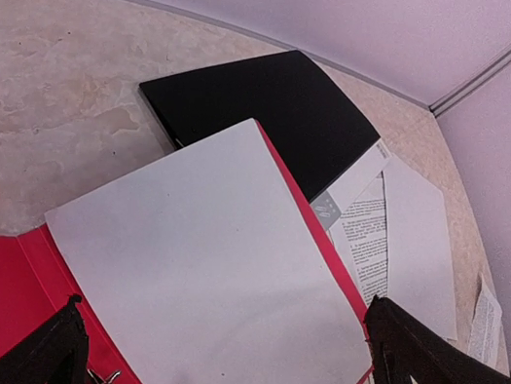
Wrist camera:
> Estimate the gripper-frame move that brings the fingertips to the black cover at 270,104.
60mm right, 43mm down, 339mm forward.
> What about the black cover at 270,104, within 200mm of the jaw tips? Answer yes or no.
No.
